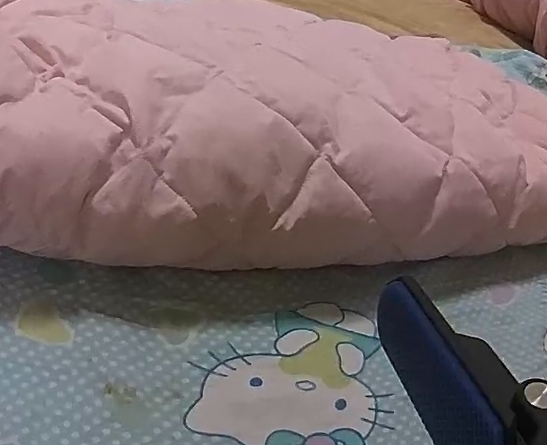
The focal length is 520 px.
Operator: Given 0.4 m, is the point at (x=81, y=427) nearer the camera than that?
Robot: Yes.
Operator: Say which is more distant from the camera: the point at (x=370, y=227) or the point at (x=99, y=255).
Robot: point at (x=370, y=227)
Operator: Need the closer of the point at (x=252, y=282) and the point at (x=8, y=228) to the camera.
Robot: point at (x=8, y=228)
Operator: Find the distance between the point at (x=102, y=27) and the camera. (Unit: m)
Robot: 0.310
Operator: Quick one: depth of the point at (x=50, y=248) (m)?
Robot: 0.249
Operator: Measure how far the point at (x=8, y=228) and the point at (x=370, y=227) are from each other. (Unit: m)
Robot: 0.197
